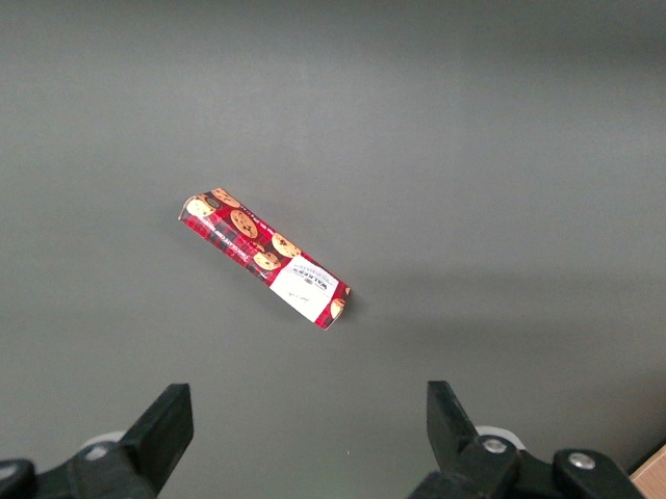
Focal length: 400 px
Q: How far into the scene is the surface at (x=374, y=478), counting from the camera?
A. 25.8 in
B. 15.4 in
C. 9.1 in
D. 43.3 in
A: A
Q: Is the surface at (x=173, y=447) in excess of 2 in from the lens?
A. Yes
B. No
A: A
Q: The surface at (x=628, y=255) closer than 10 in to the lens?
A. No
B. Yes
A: A
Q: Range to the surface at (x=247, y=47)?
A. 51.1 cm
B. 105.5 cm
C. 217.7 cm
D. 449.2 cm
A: A
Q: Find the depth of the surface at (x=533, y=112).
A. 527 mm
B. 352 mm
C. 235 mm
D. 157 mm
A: A
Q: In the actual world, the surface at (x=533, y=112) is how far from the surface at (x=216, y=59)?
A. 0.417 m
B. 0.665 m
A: A
